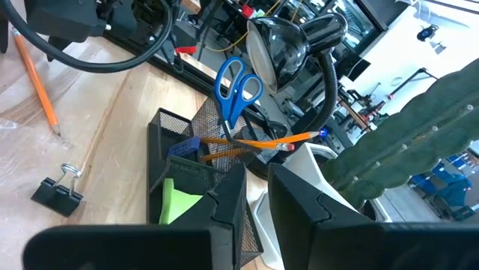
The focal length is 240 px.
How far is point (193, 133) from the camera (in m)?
0.358
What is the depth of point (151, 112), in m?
0.389
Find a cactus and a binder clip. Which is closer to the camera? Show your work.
Cactus: at (431, 130), depth ≈ 24.0 cm
Binder clip: at (54, 196), depth ≈ 19.9 cm
Compare the depths: 19.9 < 24.0
Closer to the camera: binder clip
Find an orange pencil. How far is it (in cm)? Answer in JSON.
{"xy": [42, 93], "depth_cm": 27.5}
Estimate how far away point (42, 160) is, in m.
0.226
